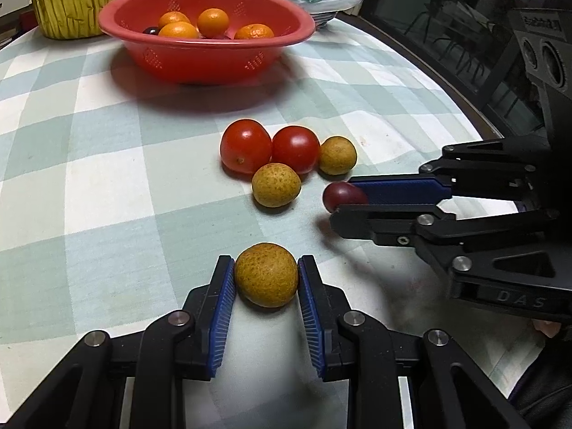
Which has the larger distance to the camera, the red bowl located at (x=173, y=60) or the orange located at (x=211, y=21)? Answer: The orange.
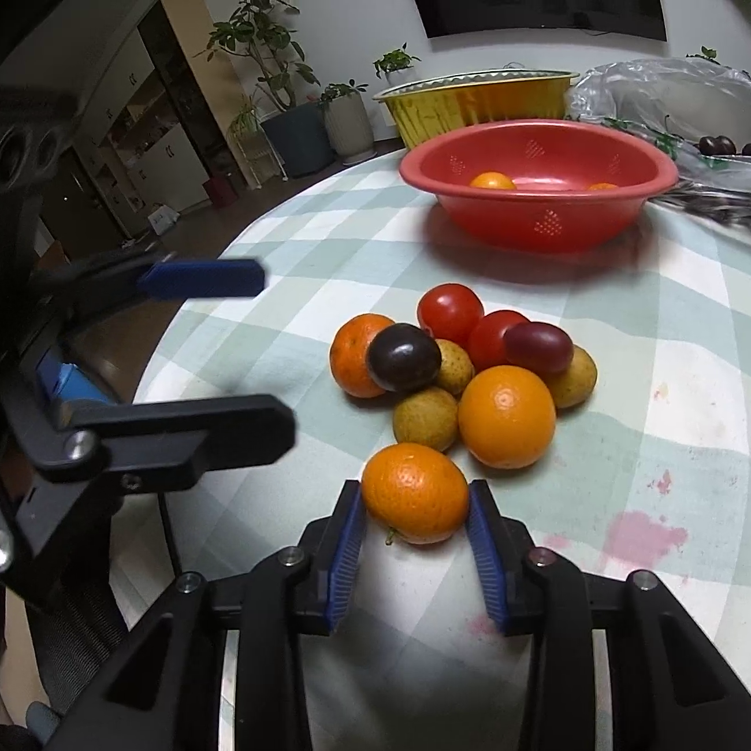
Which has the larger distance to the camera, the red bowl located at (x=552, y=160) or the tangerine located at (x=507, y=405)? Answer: The red bowl.
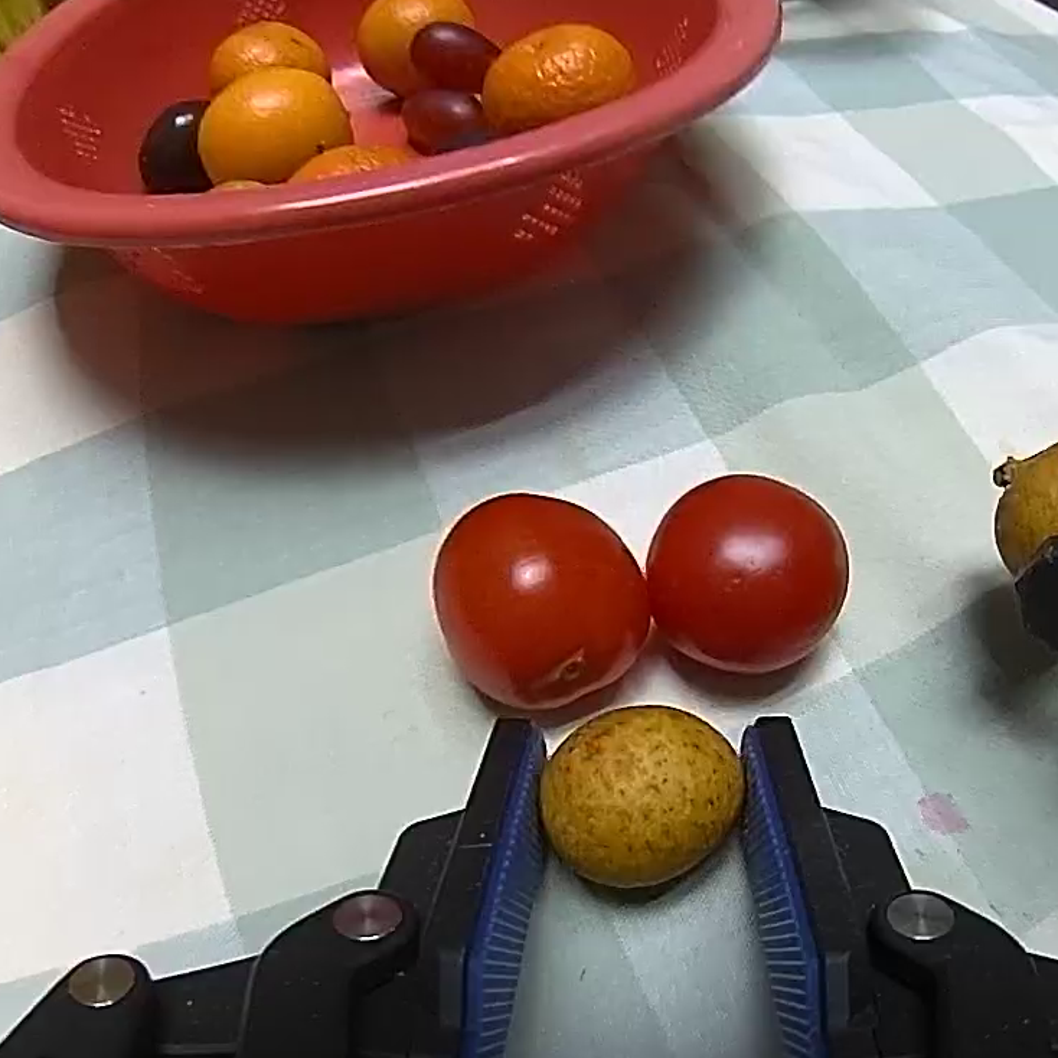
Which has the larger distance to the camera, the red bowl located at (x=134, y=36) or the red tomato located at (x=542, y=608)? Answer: The red bowl.
